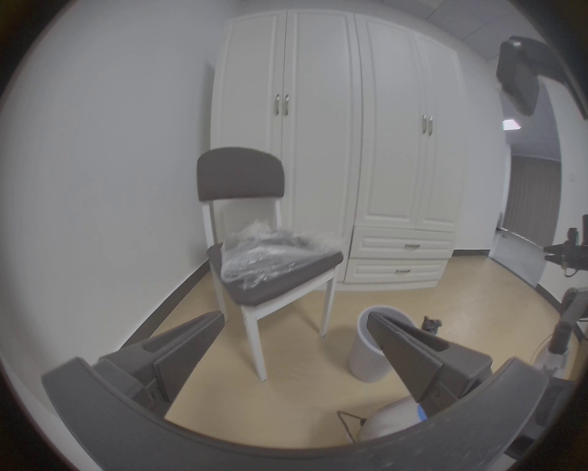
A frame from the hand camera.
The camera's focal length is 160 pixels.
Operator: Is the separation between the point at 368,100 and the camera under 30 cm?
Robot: no
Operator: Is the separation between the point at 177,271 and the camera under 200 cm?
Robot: yes
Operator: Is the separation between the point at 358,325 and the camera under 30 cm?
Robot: no
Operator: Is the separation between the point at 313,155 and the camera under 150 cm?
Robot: yes
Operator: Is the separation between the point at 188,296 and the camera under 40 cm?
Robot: no
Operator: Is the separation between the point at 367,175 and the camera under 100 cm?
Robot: yes
